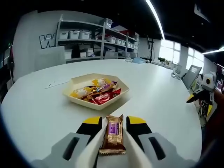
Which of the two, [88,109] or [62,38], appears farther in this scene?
[62,38]

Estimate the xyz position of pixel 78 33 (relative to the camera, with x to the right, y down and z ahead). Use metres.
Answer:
(-0.943, -1.368, 1.508)

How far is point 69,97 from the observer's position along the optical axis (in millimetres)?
158

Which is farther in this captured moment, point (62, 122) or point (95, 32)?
point (95, 32)

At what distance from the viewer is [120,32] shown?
2531 mm

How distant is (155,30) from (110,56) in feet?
12.109

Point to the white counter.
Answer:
(35, 112)

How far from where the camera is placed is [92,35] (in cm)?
232.4

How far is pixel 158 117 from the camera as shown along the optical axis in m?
0.156

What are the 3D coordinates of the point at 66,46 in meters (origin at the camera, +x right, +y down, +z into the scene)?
(-1.457, -1.181, 1.734)

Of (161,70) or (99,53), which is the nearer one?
(161,70)

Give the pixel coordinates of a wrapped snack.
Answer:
(113, 139)

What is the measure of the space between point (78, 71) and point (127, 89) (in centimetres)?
38.9

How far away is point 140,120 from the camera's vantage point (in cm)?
8.6

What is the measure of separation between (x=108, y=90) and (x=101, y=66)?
48.3cm

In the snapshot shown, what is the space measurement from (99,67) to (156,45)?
5.584 metres

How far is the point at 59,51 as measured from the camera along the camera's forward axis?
68.6 centimetres

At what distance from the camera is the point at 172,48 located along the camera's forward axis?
11.638 feet

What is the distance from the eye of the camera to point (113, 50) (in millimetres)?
3318
